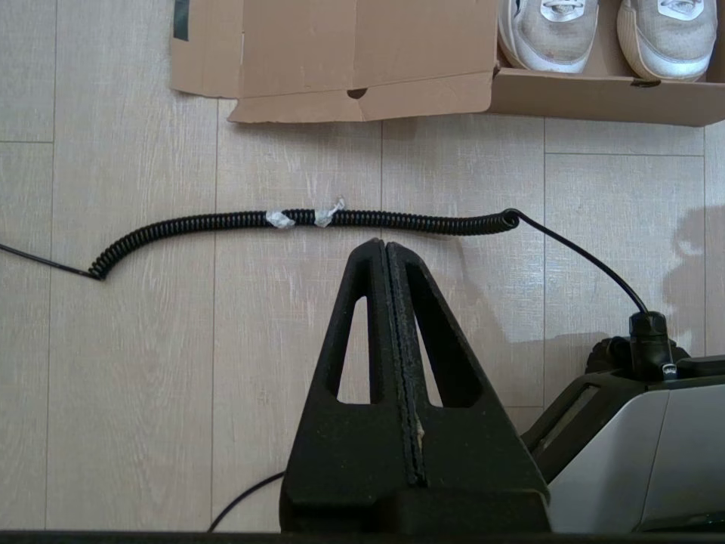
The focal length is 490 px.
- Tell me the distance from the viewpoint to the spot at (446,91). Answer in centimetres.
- About 51.7 centimetres.
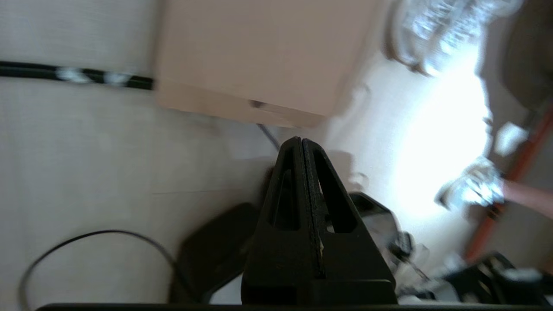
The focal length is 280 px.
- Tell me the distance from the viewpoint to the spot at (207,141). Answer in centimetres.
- About 59.7 centimetres.
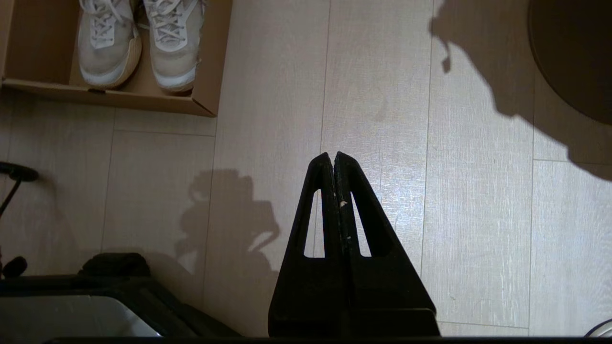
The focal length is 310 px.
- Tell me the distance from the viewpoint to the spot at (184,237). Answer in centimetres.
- About 59.1 centimetres.
